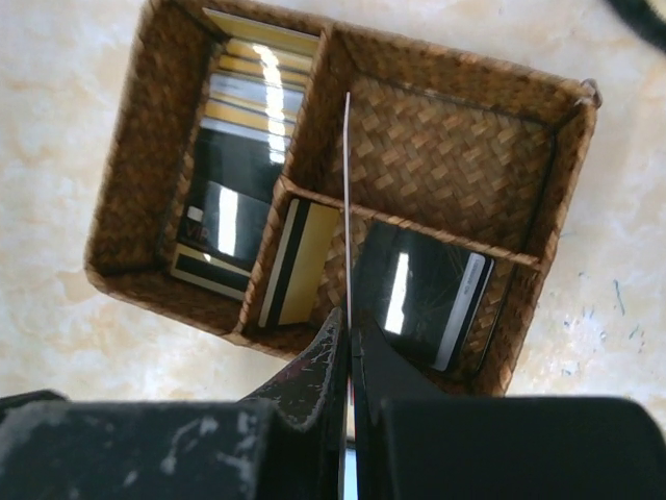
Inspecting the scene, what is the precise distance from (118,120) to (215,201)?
0.085 m

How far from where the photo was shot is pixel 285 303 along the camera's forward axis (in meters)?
0.304

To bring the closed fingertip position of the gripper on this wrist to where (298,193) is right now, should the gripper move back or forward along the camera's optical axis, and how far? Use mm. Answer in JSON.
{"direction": "forward", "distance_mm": 106}

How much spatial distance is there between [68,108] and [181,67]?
0.132 m

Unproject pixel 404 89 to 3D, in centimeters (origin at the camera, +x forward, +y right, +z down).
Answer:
(31.2, 5.0, -11.2)

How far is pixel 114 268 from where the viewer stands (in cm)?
30.9

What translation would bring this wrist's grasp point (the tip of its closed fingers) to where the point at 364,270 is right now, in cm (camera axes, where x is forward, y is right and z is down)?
(17.0, 1.6, -0.7)

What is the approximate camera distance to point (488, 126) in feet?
0.988

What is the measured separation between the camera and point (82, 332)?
1.253 ft

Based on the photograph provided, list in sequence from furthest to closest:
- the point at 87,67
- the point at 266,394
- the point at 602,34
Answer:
the point at 87,67 → the point at 602,34 → the point at 266,394

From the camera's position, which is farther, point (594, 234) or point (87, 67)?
point (87, 67)

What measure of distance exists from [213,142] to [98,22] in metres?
0.147

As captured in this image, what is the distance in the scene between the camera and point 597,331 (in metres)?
0.294

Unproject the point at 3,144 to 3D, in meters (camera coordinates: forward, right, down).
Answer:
(0.391, -0.272, -0.088)

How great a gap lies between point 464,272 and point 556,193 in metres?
0.081

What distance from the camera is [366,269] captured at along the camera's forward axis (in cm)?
31.9

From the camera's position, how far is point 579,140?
0.229 metres

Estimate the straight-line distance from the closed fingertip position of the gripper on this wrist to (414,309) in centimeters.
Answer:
17.2

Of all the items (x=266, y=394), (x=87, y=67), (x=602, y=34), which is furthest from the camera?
(x=87, y=67)

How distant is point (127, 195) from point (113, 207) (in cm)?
1.3

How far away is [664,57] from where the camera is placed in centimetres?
27.7

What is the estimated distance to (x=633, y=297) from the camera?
0.288 metres

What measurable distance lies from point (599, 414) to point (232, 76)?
13.10 inches

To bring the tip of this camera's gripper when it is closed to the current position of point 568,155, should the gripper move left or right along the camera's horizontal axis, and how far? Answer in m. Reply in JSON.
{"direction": "right", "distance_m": 0.127}

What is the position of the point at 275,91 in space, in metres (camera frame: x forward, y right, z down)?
(0.315, -0.039, -0.110)

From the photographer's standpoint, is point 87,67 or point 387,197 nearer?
point 387,197

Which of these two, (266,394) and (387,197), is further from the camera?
(387,197)
